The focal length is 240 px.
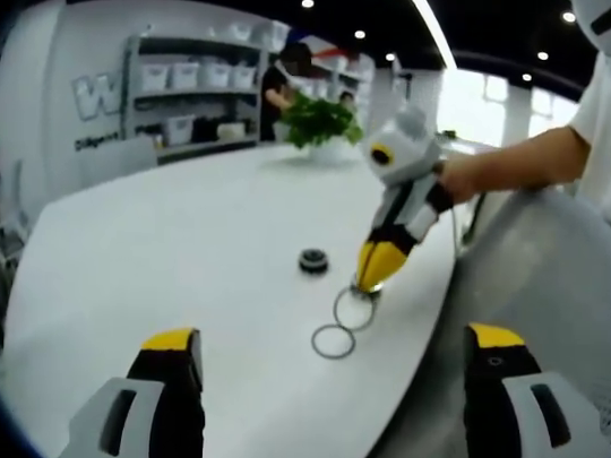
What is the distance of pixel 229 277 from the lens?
31.7 centimetres

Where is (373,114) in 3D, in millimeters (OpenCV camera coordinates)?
(1484, -2538, 4770)

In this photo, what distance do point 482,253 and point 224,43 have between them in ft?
8.556

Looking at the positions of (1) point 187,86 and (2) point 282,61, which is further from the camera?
(1) point 187,86

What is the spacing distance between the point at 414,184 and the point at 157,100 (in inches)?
101.02

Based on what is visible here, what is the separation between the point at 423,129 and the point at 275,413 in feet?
0.989

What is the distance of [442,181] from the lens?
24.0 cm

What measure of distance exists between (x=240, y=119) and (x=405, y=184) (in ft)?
10.083

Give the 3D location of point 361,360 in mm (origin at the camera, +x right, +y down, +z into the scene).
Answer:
(52, 129, 207)

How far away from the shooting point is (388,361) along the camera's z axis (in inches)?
7.98

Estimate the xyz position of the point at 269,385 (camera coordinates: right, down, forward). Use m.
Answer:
(-0.035, 0.140, 0.182)

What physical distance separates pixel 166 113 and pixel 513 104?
5892 mm

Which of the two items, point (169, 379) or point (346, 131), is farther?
point (346, 131)

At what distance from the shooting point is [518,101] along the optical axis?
288.5 centimetres

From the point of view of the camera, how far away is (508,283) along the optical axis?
20.7 cm

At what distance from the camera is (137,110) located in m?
1.838

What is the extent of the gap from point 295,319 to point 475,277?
0.269 m

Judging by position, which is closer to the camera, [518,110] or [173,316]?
[173,316]

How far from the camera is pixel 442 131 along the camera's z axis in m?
3.558

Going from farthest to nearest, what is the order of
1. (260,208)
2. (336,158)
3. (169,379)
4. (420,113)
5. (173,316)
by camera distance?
(336,158) > (260,208) > (173,316) > (420,113) > (169,379)

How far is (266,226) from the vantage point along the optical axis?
46.0cm

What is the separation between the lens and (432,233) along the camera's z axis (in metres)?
0.445

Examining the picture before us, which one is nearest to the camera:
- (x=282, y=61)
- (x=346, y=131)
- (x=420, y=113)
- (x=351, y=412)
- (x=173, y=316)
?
(x=351, y=412)
